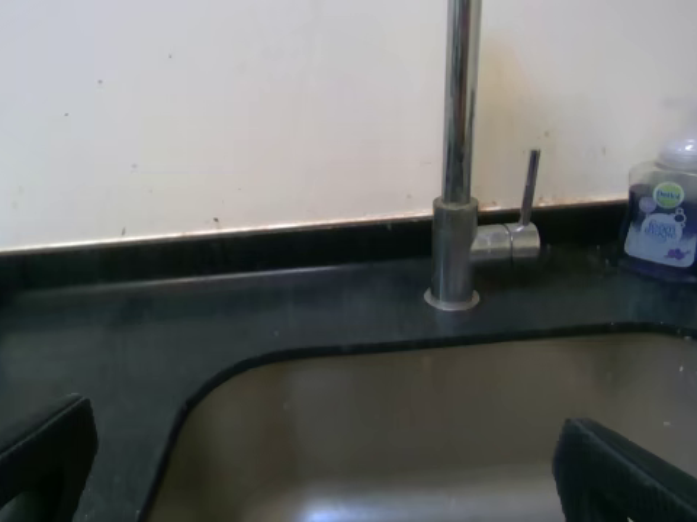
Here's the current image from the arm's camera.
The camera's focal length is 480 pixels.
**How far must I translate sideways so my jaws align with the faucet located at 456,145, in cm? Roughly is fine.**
8cm to the right.

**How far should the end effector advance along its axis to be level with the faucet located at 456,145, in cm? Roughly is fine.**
31cm.

